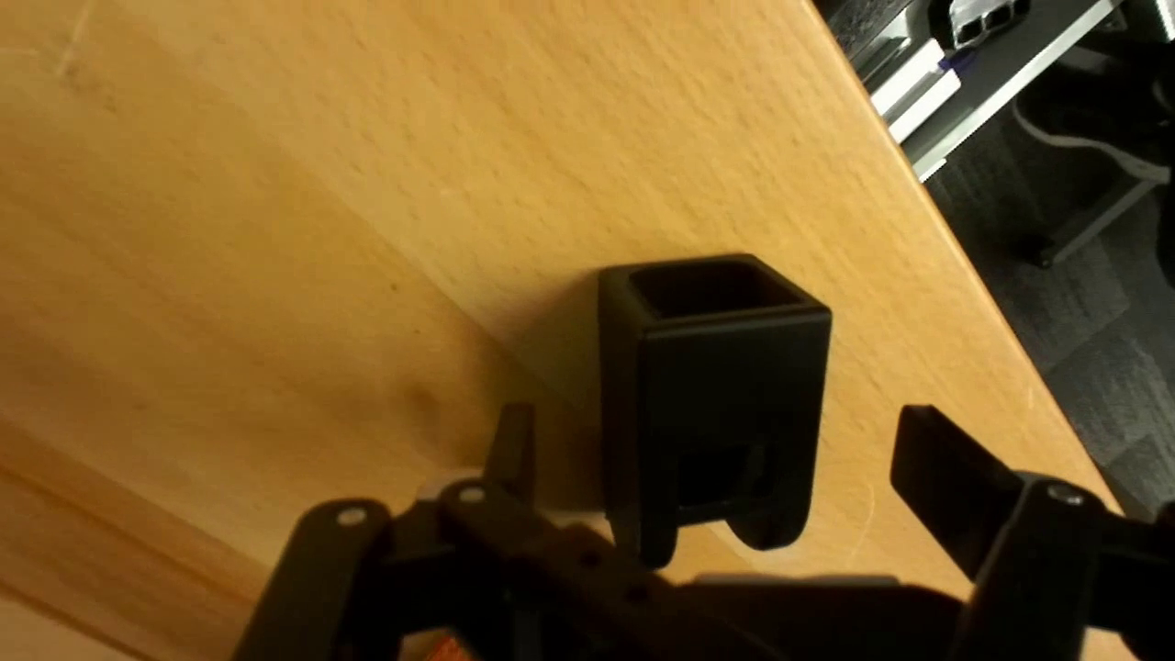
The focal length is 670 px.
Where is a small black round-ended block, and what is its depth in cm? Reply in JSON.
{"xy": [716, 331], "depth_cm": 14.6}
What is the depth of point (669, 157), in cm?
17.3
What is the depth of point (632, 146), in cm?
17.0
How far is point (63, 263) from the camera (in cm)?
15.5
